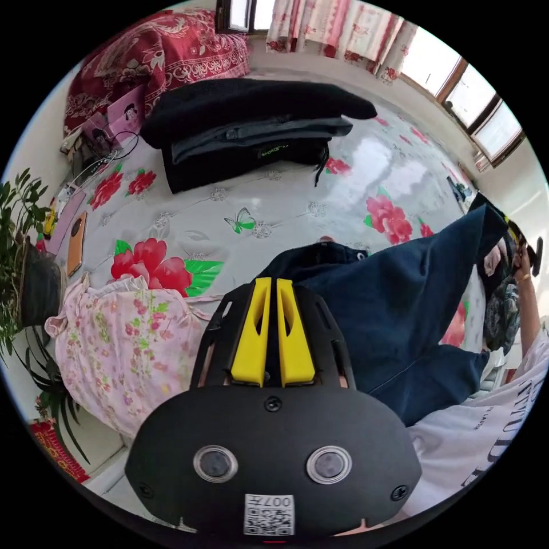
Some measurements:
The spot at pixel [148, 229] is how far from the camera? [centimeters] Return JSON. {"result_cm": 30.2}
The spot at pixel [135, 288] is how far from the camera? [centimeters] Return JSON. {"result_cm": 24.6}
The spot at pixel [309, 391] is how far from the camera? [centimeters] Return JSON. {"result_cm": 5.0}
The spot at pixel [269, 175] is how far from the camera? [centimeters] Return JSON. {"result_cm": 37.0}
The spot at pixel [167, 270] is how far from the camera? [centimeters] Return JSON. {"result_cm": 28.9}
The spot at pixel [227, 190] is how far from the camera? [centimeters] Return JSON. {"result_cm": 34.7}
